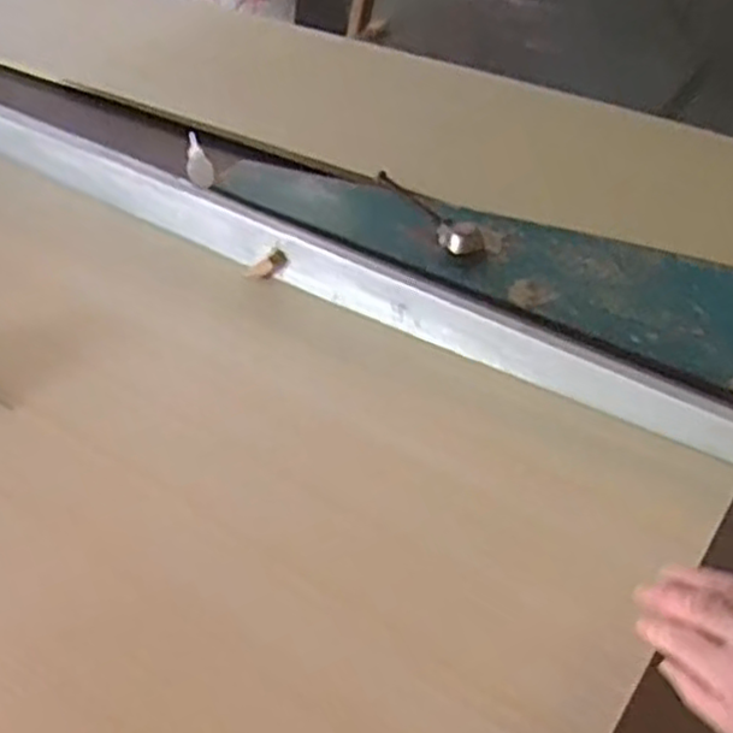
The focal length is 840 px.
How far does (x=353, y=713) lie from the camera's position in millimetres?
568

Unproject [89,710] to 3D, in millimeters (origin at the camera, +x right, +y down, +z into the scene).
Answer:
(-196, 244, 569)

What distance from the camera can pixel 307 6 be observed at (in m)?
2.347

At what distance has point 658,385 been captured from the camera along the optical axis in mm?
663

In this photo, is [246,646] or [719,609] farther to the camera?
[246,646]

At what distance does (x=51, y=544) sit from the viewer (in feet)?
2.193

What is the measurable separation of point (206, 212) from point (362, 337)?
21.7 centimetres

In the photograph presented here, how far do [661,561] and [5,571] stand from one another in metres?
0.503

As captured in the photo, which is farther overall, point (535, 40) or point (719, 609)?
point (535, 40)

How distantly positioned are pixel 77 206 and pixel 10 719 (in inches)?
23.67

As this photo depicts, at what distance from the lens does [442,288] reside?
2.459ft

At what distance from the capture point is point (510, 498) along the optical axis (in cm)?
65.3

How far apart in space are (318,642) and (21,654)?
220mm

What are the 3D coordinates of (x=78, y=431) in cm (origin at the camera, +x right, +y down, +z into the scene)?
(-25.8, 5.9, 74.8)

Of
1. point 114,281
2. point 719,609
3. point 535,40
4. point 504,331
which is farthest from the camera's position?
point 535,40

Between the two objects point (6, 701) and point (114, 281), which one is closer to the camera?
point (6, 701)

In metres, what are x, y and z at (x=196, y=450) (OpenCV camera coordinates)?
(-0.150, 0.075, 0.734)

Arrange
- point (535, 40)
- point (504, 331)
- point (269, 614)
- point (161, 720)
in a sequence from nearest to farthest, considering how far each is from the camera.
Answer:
point (161, 720), point (269, 614), point (504, 331), point (535, 40)

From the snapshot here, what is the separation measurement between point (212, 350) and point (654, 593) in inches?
18.04

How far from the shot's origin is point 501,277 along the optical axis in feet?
2.554

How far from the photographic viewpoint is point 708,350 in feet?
2.301

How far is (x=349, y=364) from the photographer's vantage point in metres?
0.767

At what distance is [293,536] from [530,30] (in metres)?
0.865
